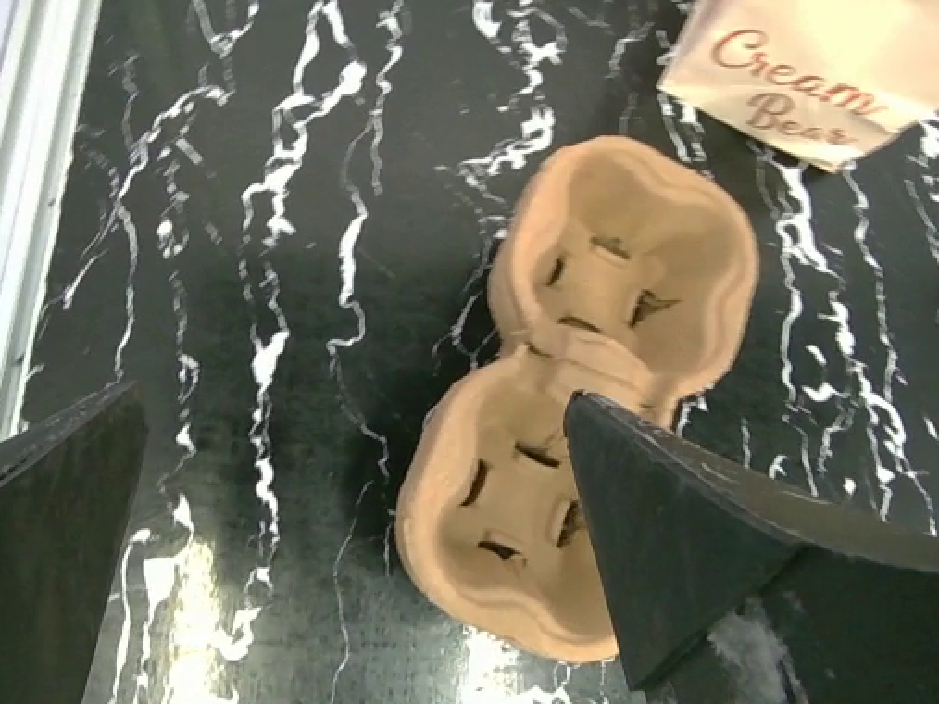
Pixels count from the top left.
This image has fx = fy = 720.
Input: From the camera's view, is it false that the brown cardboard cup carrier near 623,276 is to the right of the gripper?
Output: No
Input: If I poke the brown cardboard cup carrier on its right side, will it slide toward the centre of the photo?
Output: Yes
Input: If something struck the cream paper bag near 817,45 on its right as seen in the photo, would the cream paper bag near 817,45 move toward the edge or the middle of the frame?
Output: The middle
